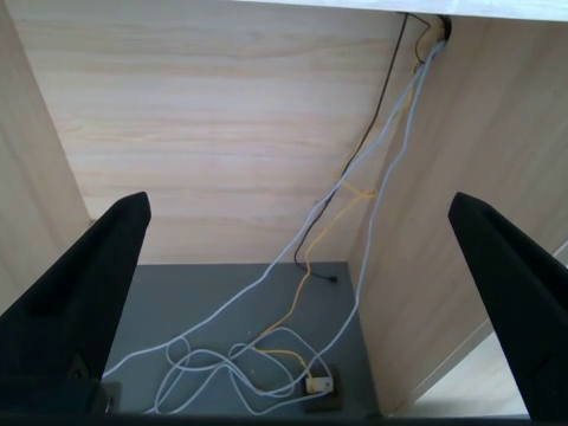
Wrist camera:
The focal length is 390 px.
Input: how far away is the spot at (344, 146) from the camera in this shot
Give it in metres. Round it. Number only.
Output: 0.89
Input: Which is closer to where the photo was taken from, the spot at (291, 356) or the spot at (65, 66)?
Output: spot at (65, 66)
Input: Which is closest to the camera between the spot at (1, 234) and the spot at (233, 232)?
Output: spot at (1, 234)
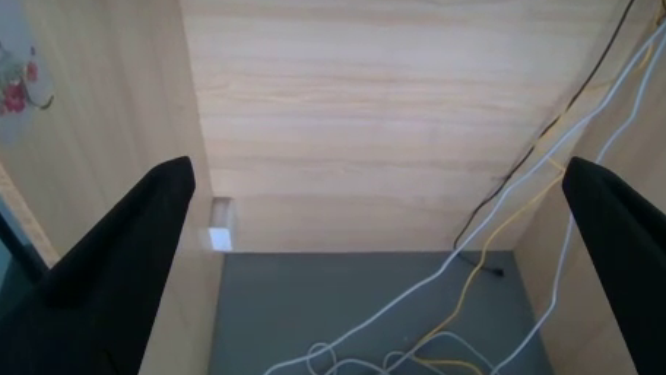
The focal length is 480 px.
Input: how far away is the spot at (561, 47) from the camera in this shot
Give it in metres. Round it. Number only.
Output: 0.78
Input: Which is closer to where the photo was taken from, the spot at (3, 349) or the spot at (380, 159)?
Output: spot at (3, 349)
Input: Which is closest to the camera between the spot at (251, 29) and the spot at (83, 66)?
Output: spot at (83, 66)
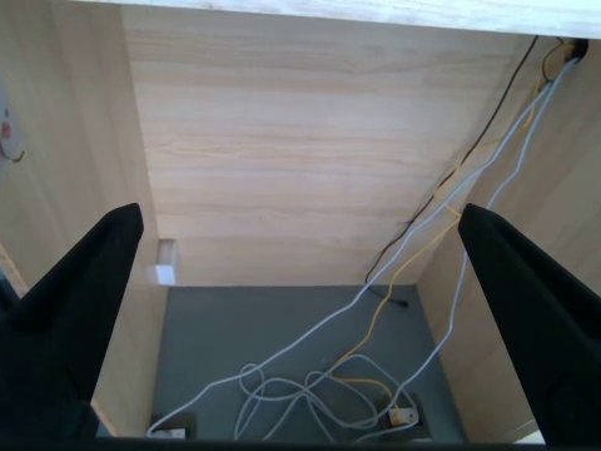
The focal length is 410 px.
Input: how far away is the spot at (129, 139) from the camera in this shot
Give it in metres. Round it. Number only.
Output: 0.65
Input: Which is closer to where the photo was taken from, the spot at (130, 360) or the spot at (515, 154)?
Output: spot at (130, 360)
Input: Which is closest to the camera between the spot at (495, 176) and the spot at (100, 193)?
Output: spot at (100, 193)
